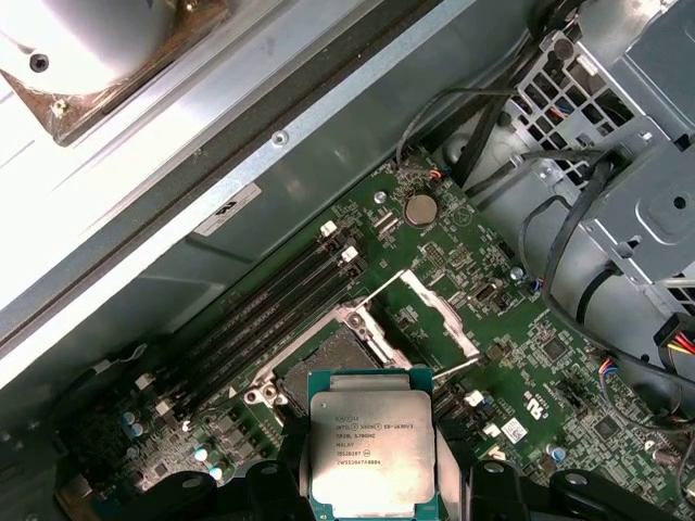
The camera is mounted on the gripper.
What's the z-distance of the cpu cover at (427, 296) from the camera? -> 27.7 cm
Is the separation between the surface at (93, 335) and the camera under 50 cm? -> yes
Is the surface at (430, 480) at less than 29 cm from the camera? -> yes
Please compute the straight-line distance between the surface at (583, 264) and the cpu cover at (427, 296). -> 10.9 cm
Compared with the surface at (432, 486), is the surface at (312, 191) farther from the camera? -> yes
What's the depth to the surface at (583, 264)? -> 28.4 cm
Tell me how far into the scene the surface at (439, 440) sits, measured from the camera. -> 13.7 cm
